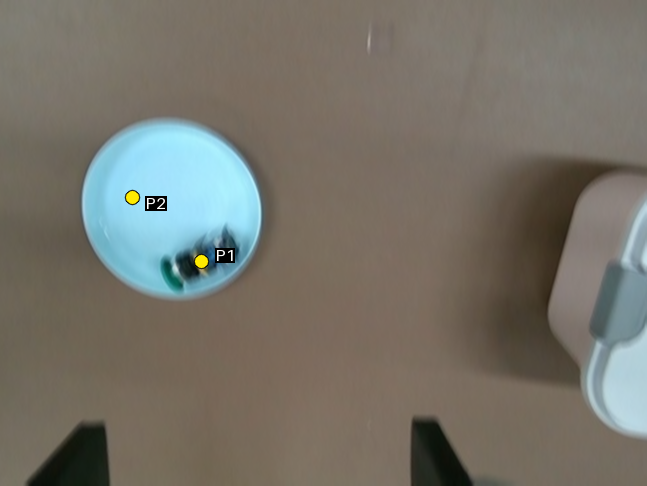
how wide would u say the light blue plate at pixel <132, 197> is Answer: 19 cm
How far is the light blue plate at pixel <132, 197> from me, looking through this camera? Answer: 54 cm
